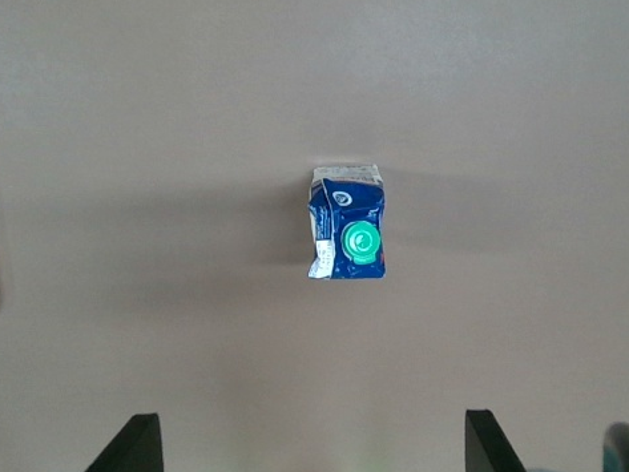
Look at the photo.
Is the milk carton at 347,229 right of the gripper or left of it? -> right
Would a 20 inches advance of the TCP along its approach vector fall short of the milk carton at 347,229? -> no
Does pointing the jaws straight at the milk carton at 347,229 require an upward or a downward shift in the gripper camera image? -> up
